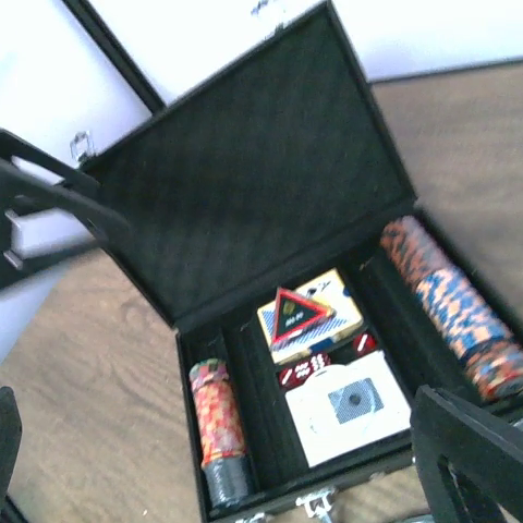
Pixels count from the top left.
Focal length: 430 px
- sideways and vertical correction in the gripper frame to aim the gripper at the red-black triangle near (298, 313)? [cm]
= right: 8.2 / down: 14.8
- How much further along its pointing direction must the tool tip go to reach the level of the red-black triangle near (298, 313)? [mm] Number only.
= 281
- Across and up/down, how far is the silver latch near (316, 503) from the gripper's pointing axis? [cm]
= right: 8.1 / down: 23.5
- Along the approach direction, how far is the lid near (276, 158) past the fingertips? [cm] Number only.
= 33.7
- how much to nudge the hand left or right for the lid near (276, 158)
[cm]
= right: 6.0
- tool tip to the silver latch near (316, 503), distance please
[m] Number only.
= 0.287
